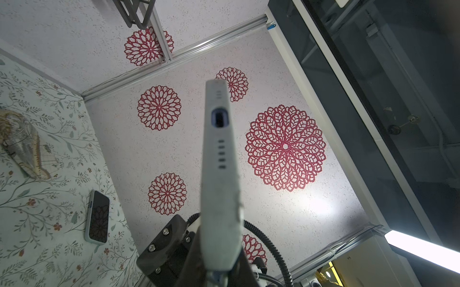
<question>Please tell me how long the phone at (96, 230) is.
a. 7.3 cm b. 14.3 cm c. 27.9 cm d. 54.6 cm</question>
<answer>b</answer>
<question>What does the phone at (96, 230) measure across?
a. 13.9 cm b. 6.5 cm</question>
<answer>b</answer>
<question>What's the z-distance of the phone at (96, 230) from the camera?
a. 45.4 cm b. 21.3 cm</question>
<answer>a</answer>
